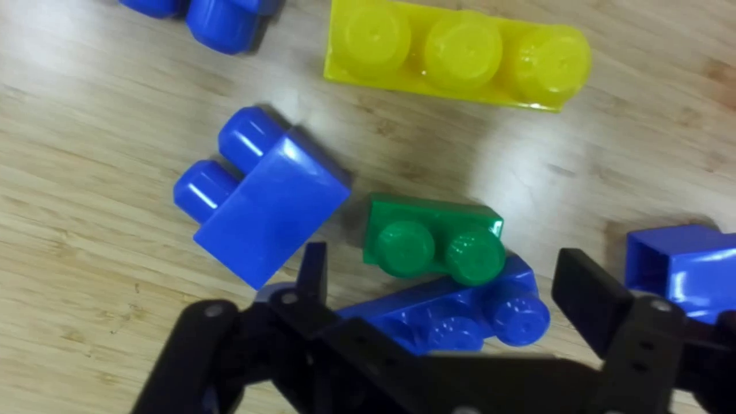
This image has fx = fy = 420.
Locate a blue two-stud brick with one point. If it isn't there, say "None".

(276, 212)

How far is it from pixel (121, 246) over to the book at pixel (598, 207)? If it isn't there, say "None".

None

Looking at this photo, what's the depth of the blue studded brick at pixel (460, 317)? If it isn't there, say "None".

0.192 m

